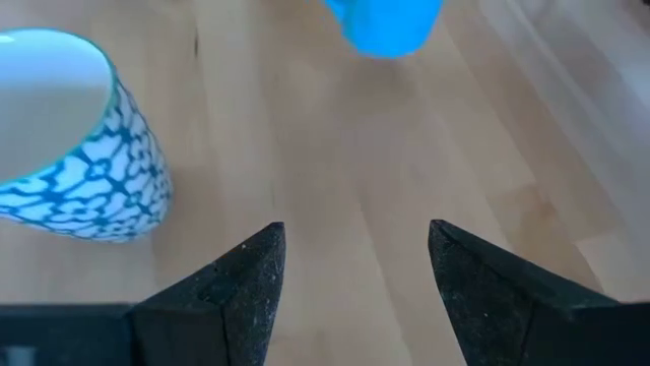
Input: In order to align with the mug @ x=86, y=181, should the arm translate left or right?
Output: Left.
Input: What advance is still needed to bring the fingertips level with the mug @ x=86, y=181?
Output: 3.8 centimeters.
